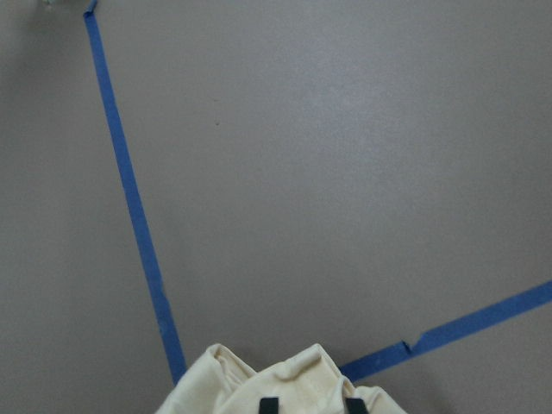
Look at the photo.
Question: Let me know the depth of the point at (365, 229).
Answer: ~25.1 cm

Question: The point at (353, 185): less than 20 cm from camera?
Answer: no

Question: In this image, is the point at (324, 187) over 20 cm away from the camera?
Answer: yes

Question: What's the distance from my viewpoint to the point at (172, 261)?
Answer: ~26.2 cm

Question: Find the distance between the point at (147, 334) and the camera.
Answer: ~24.7 cm

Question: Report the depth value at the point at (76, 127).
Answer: ~31.4 cm

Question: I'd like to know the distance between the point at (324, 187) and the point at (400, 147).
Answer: ~5.8 cm

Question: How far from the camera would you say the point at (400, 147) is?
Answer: ~26.7 cm

